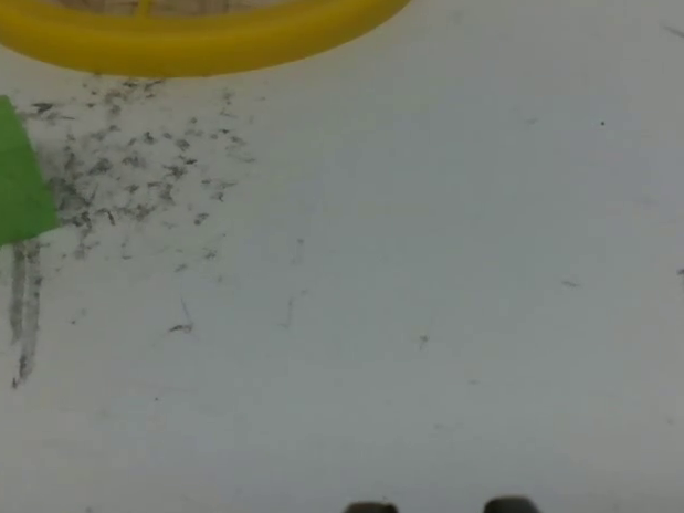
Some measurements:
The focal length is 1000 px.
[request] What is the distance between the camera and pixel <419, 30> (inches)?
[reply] ~17.2 inches
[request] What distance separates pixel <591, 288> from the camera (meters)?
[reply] ~0.309 meters
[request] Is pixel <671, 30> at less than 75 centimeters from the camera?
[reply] yes
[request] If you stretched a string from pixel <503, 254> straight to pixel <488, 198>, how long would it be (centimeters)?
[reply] ~3.0 centimeters
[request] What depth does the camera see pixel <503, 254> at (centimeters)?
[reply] ~32.2 centimeters
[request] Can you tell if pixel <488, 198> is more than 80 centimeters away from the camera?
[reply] no
